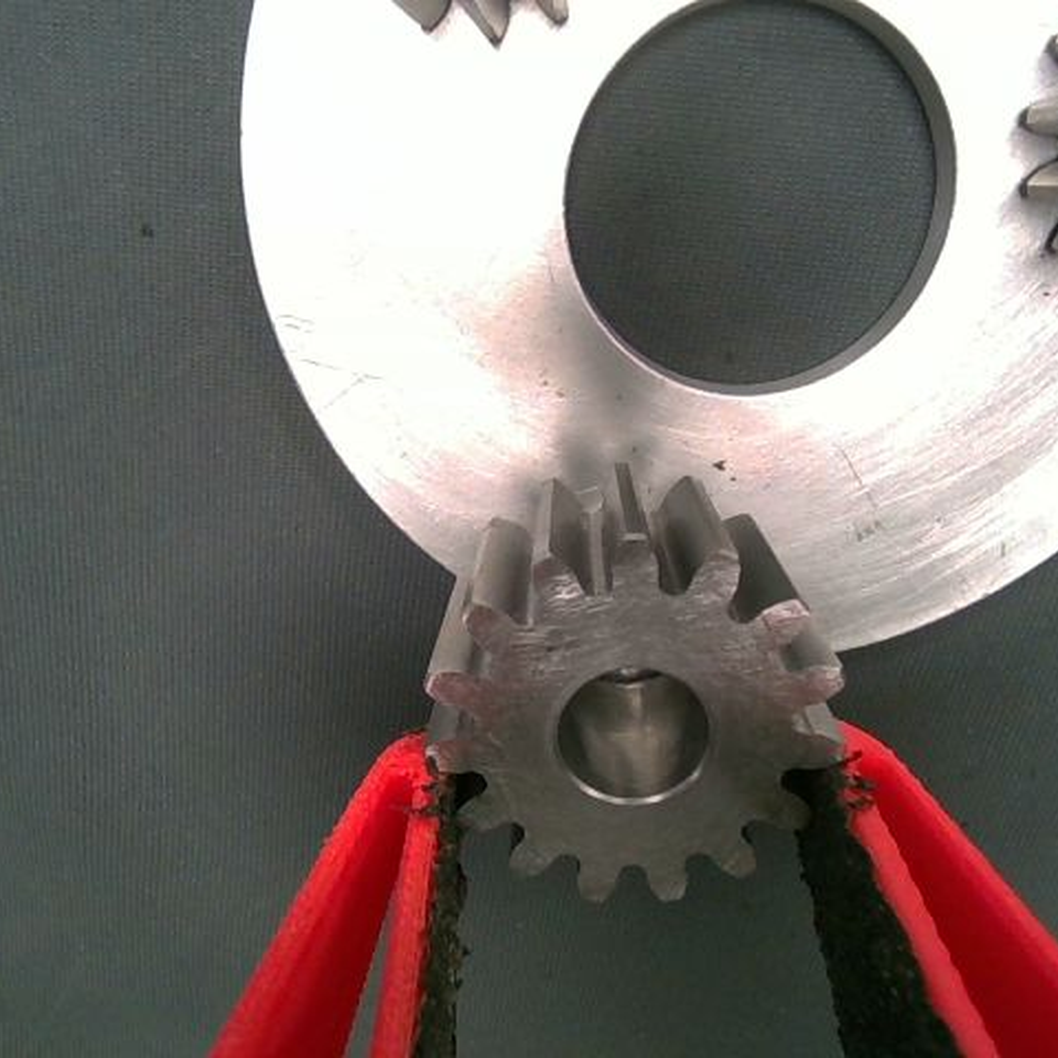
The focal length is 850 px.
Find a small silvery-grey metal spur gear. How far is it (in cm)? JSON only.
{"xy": [629, 618], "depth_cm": 7.7}
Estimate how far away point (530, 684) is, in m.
0.079
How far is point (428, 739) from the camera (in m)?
0.082
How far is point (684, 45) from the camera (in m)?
0.109
